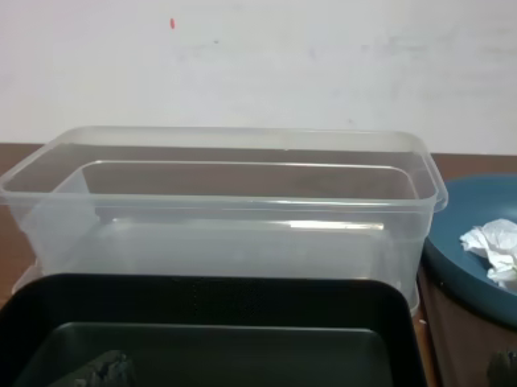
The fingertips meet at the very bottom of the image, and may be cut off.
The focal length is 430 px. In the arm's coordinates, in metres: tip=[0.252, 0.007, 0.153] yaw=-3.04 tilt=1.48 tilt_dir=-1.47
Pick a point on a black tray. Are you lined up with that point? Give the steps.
Black tray: pixel (278, 365)
Spot straight below the gripper: below the picture
Gap right in the picture ≈ -0.014 m
Gap up in the picture ≈ 0.136 m
Picture right, in the arm's axes = (cos(yaw), sin(yaw)) = (cos(-3.04), sin(-3.04)) = (-0.995, -0.101)
Picture up, in the arm's axes = (-sin(yaw), cos(yaw)) = (0.101, -0.995)
Move = gap right × picture right + gap up × picture up = -0.014 × (-0.995, -0.101) + 0.136 × (0.101, -0.995) = (0.028, -0.134) m
Target = tip + move = (0.252, 0.007) + (0.028, -0.134) = (0.280, -0.127) m
Length of the move = √(0.028² + (-0.134)²) = 0.137 m
Lined up (within 0.02 m)? 0.137 ≥ 0.02, so no
